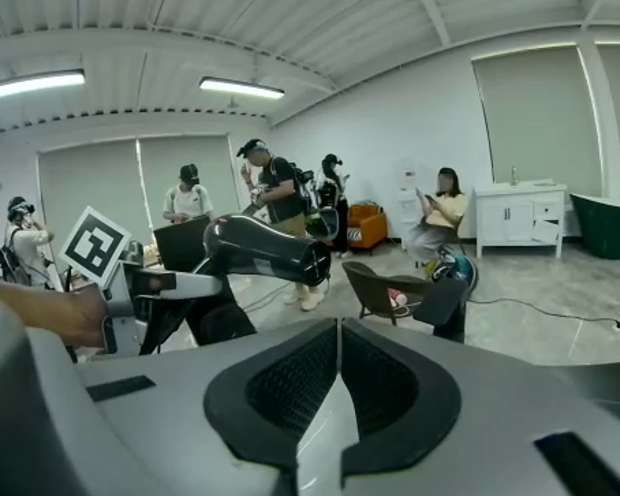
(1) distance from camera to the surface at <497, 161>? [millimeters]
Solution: ~1767 millimeters
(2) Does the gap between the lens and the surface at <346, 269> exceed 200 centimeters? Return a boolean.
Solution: false
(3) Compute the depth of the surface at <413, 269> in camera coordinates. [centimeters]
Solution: ~217.1 centimeters
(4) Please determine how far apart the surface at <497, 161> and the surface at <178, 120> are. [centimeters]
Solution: ~488.9 centimeters
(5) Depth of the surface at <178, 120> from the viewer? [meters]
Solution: ~2.888 meters
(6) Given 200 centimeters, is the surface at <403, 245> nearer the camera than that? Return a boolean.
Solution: false
